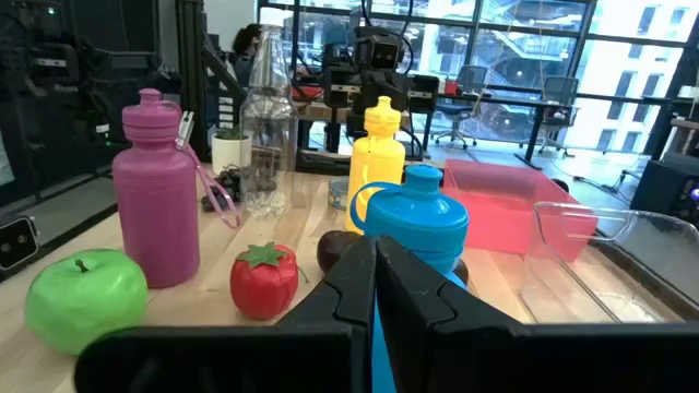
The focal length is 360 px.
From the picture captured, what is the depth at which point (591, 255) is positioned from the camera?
0.520 meters

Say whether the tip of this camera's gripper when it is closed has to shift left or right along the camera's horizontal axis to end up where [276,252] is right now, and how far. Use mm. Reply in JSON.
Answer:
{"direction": "left", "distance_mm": 78}

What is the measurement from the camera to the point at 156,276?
0.360 metres

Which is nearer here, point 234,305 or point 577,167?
point 234,305

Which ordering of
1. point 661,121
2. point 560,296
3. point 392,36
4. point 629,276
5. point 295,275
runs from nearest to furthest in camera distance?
point 295,275, point 560,296, point 629,276, point 392,36, point 661,121

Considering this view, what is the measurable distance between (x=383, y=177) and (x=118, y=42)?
3.517 m

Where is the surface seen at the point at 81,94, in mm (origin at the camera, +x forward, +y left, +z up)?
(720, 546, 204)

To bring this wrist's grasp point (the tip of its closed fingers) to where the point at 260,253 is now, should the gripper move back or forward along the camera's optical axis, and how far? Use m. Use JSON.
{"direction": "forward", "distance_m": 0.226}

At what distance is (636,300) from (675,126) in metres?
3.940

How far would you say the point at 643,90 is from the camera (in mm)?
4488

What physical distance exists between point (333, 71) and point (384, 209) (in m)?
0.435

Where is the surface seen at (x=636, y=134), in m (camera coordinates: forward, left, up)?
(4.638, -3.799, 0.780)

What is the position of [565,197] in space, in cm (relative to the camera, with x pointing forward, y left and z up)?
(57.2, -35.2, -0.5)

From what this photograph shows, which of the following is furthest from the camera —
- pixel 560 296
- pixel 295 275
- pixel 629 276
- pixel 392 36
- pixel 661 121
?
pixel 661 121

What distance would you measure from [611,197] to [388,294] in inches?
174.30

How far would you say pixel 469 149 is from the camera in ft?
16.416

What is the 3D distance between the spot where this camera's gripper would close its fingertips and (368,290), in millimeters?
39

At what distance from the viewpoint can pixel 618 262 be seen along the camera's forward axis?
50.2 centimetres

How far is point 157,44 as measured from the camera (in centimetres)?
348.3

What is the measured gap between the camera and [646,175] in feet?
10.426

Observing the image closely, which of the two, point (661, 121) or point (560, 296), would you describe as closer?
point (560, 296)

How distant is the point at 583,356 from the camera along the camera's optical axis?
0.036 metres

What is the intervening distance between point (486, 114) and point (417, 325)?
5.304m

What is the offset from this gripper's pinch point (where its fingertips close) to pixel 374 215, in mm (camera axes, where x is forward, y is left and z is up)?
(49, -1, 9)

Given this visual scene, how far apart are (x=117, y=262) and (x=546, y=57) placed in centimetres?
541.7

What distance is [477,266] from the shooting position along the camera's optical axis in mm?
466

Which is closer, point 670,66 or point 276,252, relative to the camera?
point 276,252
